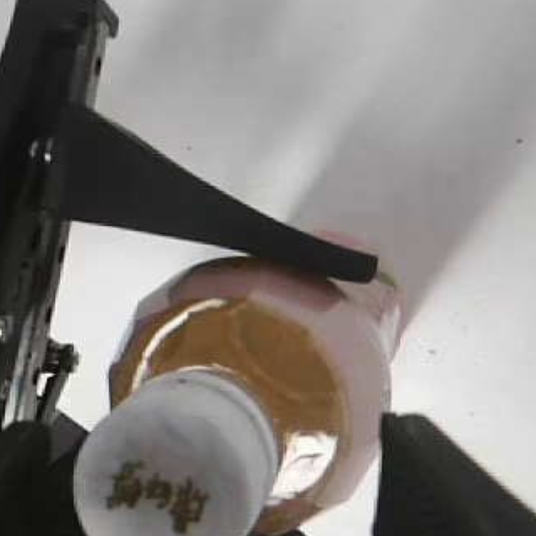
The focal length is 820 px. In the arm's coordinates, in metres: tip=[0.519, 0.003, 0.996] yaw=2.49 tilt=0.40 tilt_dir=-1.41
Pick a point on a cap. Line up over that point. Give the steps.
Cap: at (175, 473)
Going straight down, the gripper lands at: (217, 477)
Error right in the image ≈ -0.006 m
Error up in the image ≈ 0.000 m
Image right, in the arm's axes = (cos(yaw), sin(yaw)) = (cos(2.49), sin(2.49)) = (-0.795, 0.606)
Image up, in the arm's axes = (-sin(yaw), cos(yaw)) = (-0.606, -0.795)
Move = error right × image right + error up × image up = -0.006 × (-0.795, 0.606) + 0.000 × (-0.606, -0.795) = (0.005, -0.004) m
Goal = tip + move = (0.519, 0.003) + (0.005, -0.004) = (0.524, -0.001) m
Distance to move = √(0.005² + (-0.004)²) = 0.006 m
Lined up to begin with (within 0.02 m)? 0.006 < 0.02, so yes
